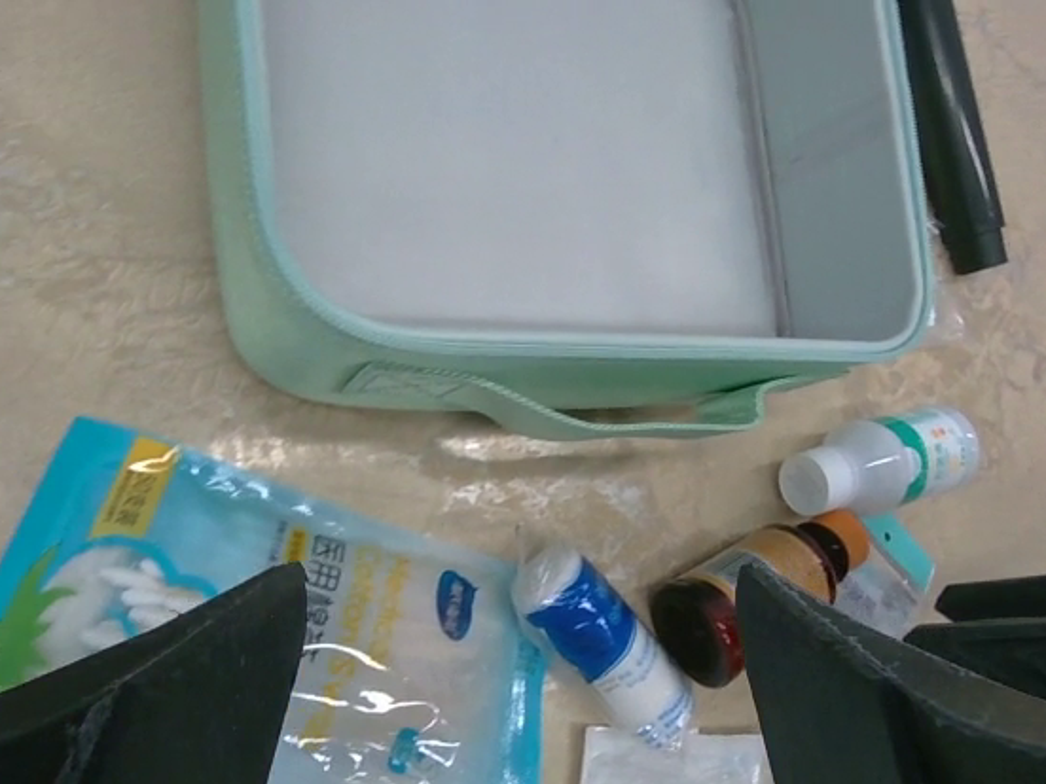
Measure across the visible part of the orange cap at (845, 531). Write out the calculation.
Real span: about 2.6 cm
Edges: (830, 511), (866, 558)
Apparent span = sqrt((866 - 830)^2 + (558 - 511)^2) = 59 px
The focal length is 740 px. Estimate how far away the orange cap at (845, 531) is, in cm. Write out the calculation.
Distance = focal length * real span / apparent span = 740 * 2.6 / 59 = 32.6 cm
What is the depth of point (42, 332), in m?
0.22
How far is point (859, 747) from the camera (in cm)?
9.0
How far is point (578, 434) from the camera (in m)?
0.24
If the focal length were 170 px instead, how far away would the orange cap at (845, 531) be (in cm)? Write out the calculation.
Distance = focal length * real span / apparent span = 170 * 2.6 / 59 = 7.5 cm
